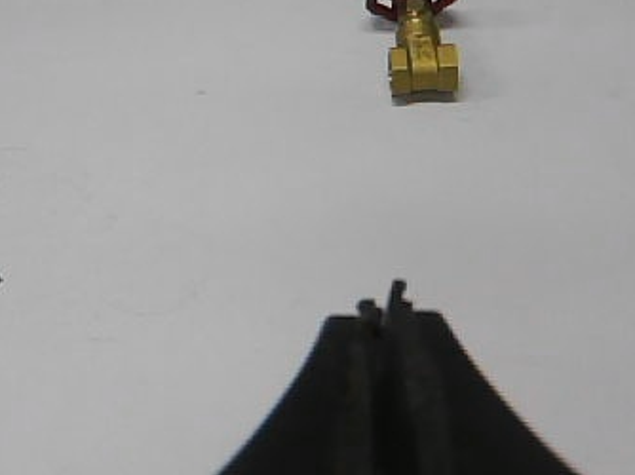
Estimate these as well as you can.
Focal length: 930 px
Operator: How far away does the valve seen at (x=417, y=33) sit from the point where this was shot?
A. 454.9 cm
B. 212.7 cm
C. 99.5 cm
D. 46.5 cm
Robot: D
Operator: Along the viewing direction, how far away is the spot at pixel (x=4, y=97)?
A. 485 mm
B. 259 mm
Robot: A
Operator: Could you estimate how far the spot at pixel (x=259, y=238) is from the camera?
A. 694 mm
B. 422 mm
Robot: B
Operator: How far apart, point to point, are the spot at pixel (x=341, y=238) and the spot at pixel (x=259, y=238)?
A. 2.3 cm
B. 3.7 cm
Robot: B
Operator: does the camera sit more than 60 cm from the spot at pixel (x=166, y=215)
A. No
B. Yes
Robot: A
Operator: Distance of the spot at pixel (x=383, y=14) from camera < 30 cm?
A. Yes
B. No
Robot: B
